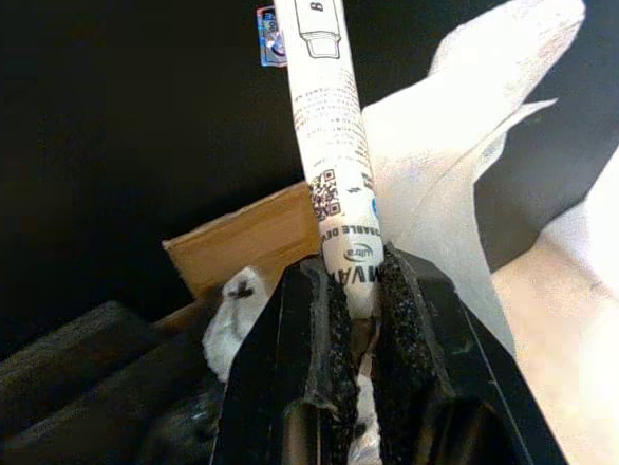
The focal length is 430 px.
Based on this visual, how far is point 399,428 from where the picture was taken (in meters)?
0.070

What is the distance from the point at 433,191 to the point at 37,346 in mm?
372

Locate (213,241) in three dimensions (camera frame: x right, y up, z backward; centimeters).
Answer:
(-7.9, -0.7, -35.6)

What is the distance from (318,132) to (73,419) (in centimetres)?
37.9

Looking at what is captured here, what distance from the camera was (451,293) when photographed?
2.94 inches

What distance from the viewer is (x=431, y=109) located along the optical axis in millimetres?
125

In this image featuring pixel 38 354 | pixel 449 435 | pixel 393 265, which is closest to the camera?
pixel 449 435

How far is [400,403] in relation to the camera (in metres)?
0.068

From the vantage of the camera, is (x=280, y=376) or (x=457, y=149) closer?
(x=280, y=376)

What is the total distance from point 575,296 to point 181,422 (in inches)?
28.95

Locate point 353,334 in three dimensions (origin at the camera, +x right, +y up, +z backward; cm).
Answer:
(0.9, -2.0, -8.6)

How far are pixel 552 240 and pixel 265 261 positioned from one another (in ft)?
2.244

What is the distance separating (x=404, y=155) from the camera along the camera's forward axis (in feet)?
0.399

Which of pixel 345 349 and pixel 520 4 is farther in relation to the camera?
pixel 520 4

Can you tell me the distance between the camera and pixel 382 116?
0.125 meters

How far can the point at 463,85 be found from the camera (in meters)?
0.126

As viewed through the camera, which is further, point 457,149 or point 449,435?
point 457,149

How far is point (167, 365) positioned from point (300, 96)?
346 millimetres

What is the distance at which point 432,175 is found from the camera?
0.122m

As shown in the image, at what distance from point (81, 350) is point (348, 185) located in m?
0.359

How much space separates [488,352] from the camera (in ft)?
0.214

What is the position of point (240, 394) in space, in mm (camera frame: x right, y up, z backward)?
(-10, -23, -62)

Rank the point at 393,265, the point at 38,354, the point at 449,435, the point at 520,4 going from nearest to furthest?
the point at 449,435, the point at 393,265, the point at 520,4, the point at 38,354
